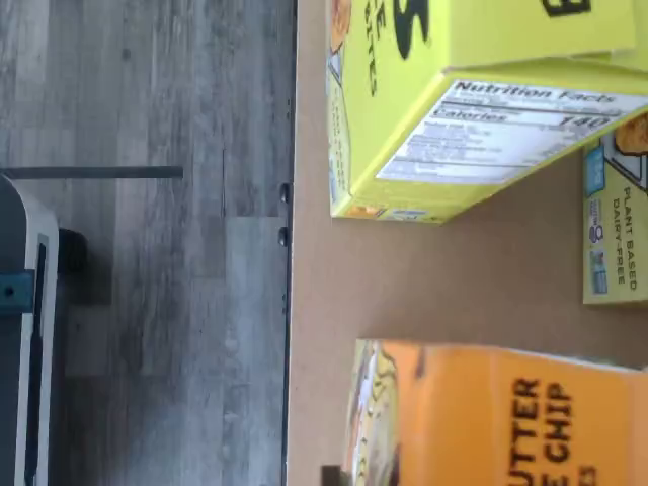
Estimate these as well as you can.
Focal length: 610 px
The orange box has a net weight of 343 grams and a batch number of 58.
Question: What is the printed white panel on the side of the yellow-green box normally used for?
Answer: Showing nutrition information

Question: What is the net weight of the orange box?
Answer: 343 grams

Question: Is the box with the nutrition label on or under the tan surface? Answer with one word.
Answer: On

Question: What's the z-distance of the tan board located at (426,284) from the camera? Reply in plain English.
Answer: It's about 25.9cm away.

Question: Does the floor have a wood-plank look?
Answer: Yes, the grey floor has a wood-plank look.

